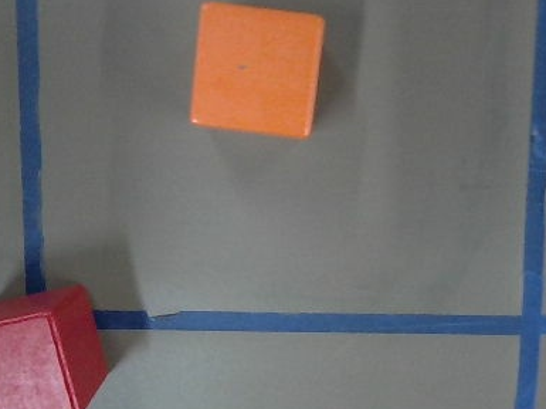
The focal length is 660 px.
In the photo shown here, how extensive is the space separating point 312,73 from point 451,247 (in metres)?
0.12

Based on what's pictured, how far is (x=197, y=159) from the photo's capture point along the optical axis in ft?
1.04

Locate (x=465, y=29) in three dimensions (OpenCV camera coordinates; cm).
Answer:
(9.0, -8.2, 31.0)

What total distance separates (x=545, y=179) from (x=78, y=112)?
8.88 inches

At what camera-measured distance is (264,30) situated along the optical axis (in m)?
0.26

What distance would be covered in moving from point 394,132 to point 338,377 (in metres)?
0.12

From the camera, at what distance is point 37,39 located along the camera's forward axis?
1.023 feet

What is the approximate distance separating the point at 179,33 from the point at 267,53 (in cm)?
6.6

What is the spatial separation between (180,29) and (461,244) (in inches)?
6.66

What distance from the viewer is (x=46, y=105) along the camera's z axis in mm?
315

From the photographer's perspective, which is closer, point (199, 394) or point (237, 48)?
point (237, 48)

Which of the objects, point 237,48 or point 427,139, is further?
point 427,139

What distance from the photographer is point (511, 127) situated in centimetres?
31.4

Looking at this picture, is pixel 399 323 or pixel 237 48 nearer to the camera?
pixel 237 48

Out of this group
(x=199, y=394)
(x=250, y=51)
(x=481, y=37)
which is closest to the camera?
(x=250, y=51)

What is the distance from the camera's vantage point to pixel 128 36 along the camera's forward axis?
311 mm

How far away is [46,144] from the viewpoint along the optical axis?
0.32m

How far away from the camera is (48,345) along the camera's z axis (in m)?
0.28

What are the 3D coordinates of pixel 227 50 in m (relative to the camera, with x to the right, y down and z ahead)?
(-0.018, -0.061, 0.264)

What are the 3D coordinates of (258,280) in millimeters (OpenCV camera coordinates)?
(-7, 37, 324)

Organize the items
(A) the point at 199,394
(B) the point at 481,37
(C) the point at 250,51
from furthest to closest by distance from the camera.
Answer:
(A) the point at 199,394
(B) the point at 481,37
(C) the point at 250,51

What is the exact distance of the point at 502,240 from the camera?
320 mm

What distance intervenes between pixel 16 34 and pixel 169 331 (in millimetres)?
159
